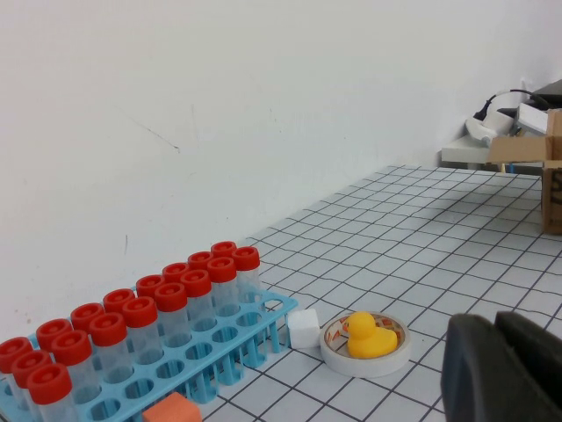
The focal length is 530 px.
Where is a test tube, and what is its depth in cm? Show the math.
Pixel: (139, 311)
Opposite edges: (136, 298), (153, 362)
Size in the image = sqrt((153 - 136)**2 + (362 - 298)**2) = 66 px
True size ~ 6.2 cm
Distance = focal length * true size / size in the image = 530 * 6.2 / 66 = 49.8 cm
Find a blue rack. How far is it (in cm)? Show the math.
Pixel: (191, 369)
Opposite edges: (181, 347), (210, 400)
Size in the image = sqrt((210 - 181)**2 + (400 - 347)**2) = 60 px
True size ~ 5.8 cm
Distance = focal length * true size / size in the image = 530 * 5.8 / 60 = 51.2 cm
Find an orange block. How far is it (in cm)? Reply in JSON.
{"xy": [174, 409], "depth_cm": 45.1}
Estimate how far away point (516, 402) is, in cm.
7.7
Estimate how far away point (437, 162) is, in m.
1.379
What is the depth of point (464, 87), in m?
1.414
